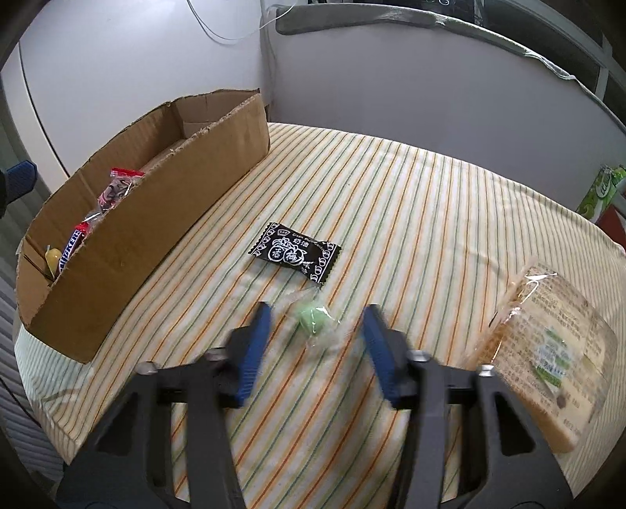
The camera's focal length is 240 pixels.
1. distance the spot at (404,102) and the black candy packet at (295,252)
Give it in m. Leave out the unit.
0.585
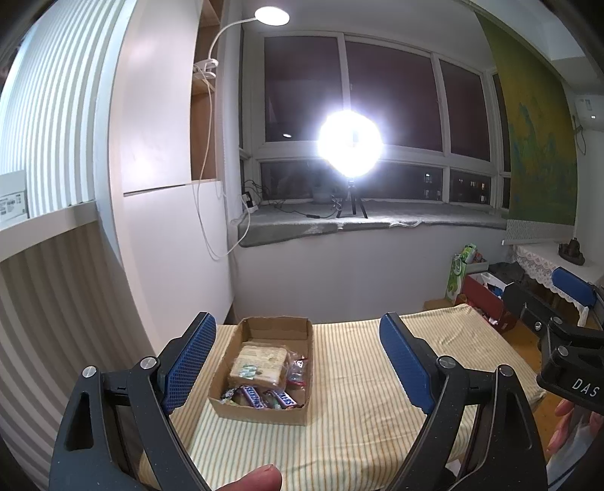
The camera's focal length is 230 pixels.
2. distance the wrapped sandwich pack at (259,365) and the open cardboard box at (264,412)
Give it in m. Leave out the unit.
0.099
